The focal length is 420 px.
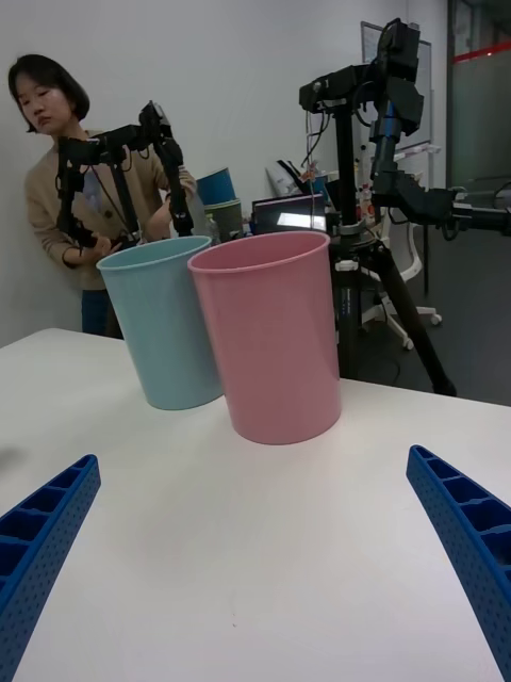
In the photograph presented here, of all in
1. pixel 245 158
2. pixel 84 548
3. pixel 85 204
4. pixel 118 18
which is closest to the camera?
pixel 84 548

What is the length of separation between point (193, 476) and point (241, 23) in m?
2.68

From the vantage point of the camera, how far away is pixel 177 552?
383 millimetres

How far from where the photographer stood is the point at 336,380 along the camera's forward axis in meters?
0.51

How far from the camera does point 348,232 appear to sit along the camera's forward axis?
797 mm

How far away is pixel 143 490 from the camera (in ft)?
1.53

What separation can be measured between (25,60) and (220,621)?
149.4 centimetres

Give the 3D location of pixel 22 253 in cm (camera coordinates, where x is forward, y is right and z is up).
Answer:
(150.7, -82.8, 33.1)

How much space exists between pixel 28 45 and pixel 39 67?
43.1cm

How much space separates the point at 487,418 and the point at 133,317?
45.2 cm

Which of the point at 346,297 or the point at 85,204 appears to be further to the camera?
the point at 85,204

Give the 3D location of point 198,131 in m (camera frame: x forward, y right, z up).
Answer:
(2.174, -0.275, 1.111)

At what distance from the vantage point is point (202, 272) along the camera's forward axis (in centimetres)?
43.9

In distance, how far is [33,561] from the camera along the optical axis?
0.10 meters

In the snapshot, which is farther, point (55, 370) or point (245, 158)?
point (245, 158)

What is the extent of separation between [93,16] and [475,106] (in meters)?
4.42

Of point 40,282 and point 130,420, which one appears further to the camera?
point 40,282

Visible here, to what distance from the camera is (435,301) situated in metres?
2.75

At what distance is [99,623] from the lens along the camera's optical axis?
0.33 m

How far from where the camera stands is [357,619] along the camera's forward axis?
30.0cm

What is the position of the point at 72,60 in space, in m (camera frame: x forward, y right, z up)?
(1.612, -0.695, 1.108)

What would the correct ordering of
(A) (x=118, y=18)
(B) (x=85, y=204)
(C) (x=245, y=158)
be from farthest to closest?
(C) (x=245, y=158)
(A) (x=118, y=18)
(B) (x=85, y=204)
